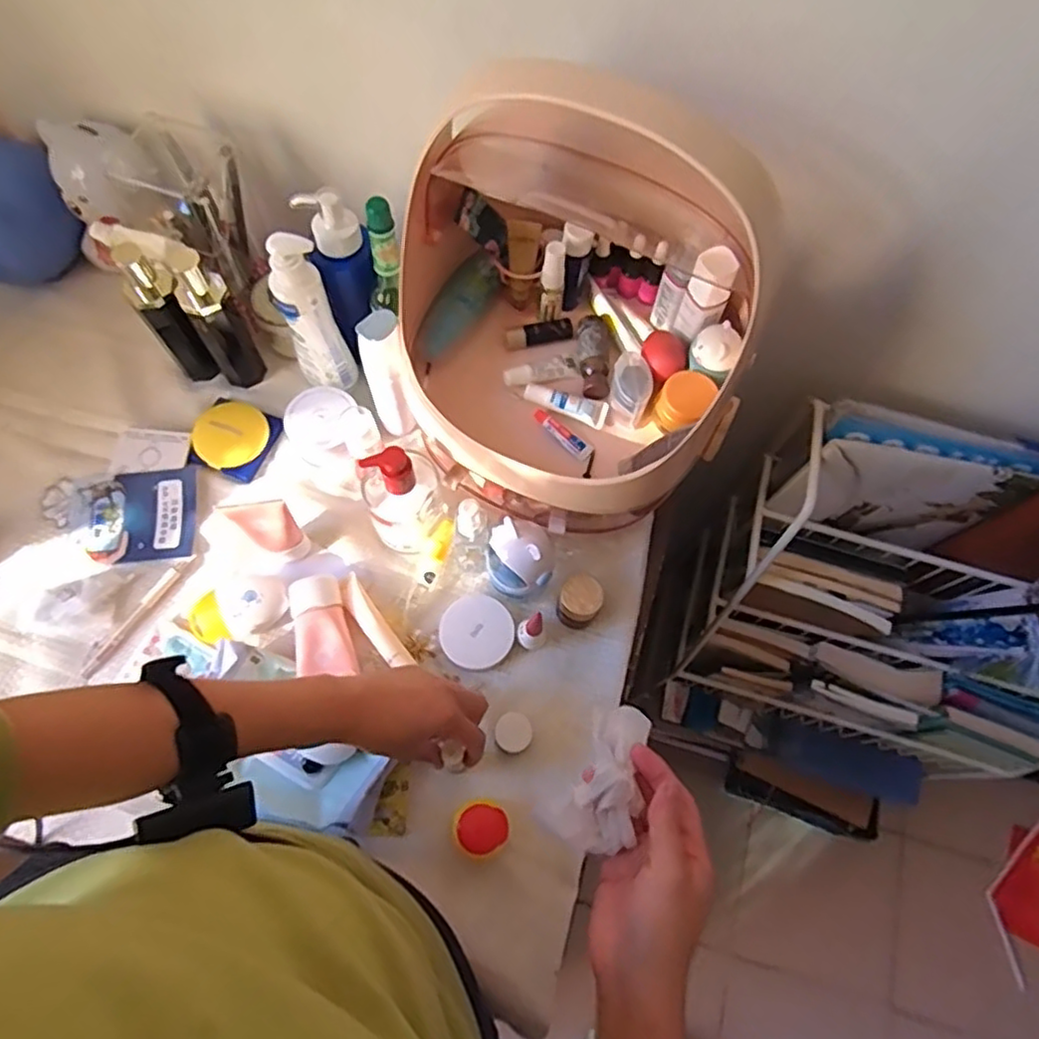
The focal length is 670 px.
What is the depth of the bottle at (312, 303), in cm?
67.0
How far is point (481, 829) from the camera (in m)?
0.561
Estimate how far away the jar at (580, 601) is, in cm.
65.4
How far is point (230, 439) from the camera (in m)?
0.711
